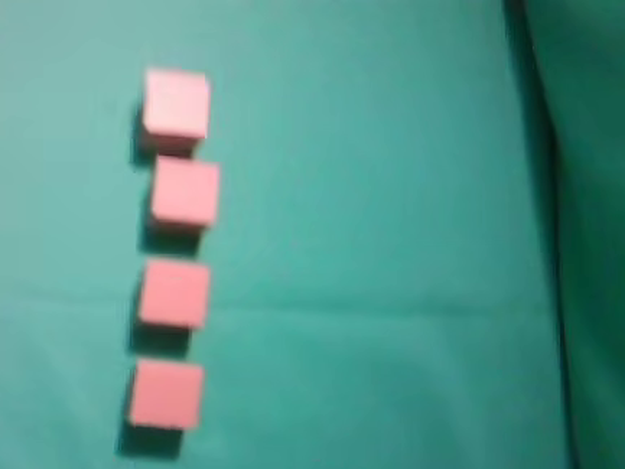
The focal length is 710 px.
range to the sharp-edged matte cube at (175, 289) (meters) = 0.338
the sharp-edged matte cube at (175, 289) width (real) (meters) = 0.032
